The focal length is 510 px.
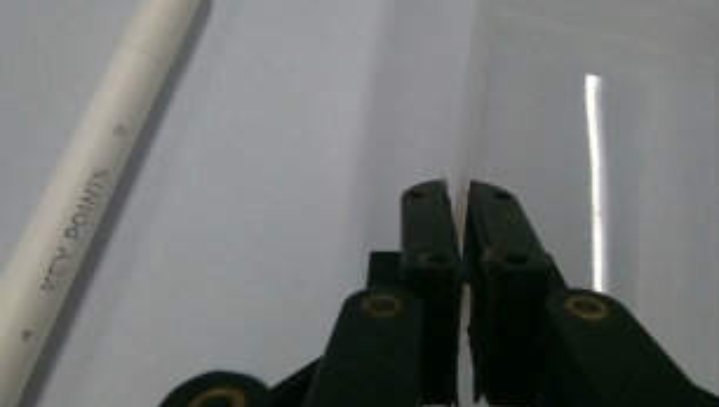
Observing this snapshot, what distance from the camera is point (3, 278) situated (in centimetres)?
11.6

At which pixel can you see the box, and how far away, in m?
(637,139), 0.140 m

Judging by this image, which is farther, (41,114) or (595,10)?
(595,10)

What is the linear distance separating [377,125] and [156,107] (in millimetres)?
58

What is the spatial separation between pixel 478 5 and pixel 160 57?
0.300ft

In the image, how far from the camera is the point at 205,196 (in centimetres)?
13.3

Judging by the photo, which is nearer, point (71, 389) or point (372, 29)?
point (71, 389)

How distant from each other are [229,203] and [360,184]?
0.034m

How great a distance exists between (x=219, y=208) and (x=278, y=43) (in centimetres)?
4.9

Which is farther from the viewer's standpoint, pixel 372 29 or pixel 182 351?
pixel 372 29

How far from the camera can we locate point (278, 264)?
0.131m

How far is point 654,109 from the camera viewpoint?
14.6cm

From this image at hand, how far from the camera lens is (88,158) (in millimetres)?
122

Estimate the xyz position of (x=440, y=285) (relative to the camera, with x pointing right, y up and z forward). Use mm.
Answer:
(12, -12, 74)

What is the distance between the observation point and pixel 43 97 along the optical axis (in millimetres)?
135

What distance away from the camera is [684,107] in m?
0.148

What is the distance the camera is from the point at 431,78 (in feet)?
0.479

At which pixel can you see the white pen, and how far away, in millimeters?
[83, 222], 120 millimeters

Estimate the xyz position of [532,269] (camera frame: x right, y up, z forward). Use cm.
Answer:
(2.4, -0.9, 7.0)
